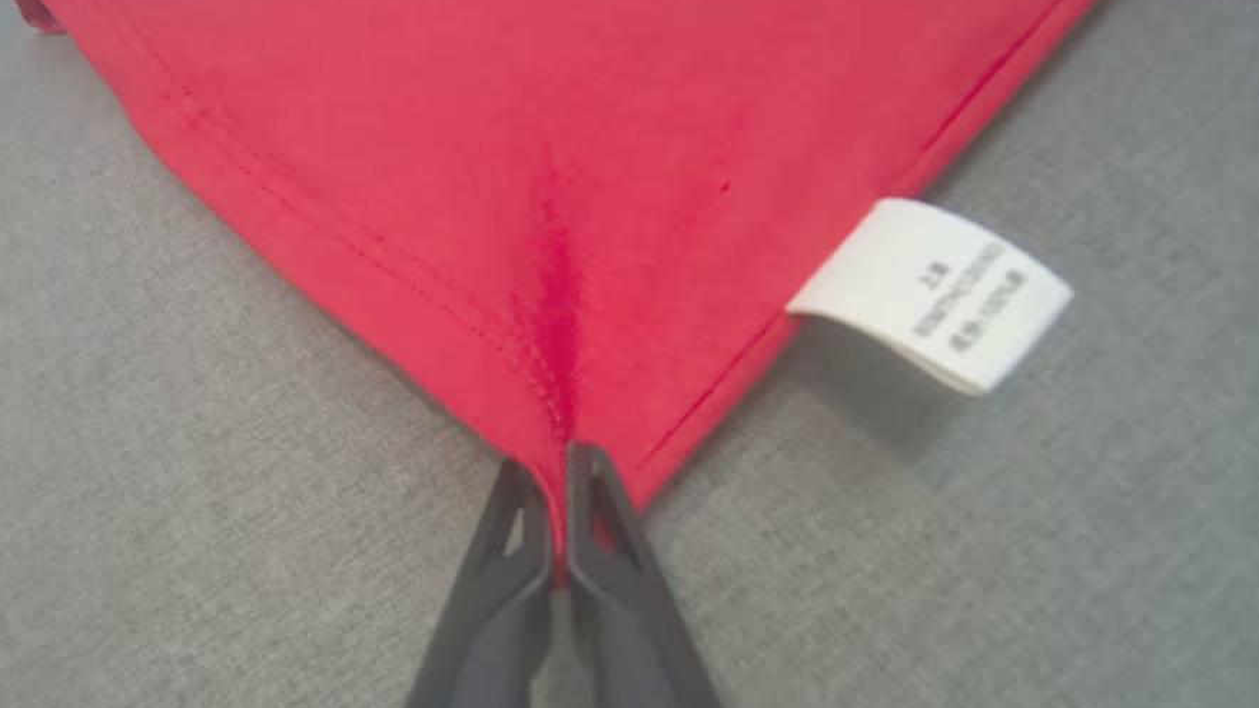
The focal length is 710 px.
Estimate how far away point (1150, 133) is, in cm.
13.3
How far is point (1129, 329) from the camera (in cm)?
11.8
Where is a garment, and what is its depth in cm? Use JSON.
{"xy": [515, 83], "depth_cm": 15.8}
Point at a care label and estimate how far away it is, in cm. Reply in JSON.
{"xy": [932, 293], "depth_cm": 9.8}
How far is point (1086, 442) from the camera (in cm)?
11.1
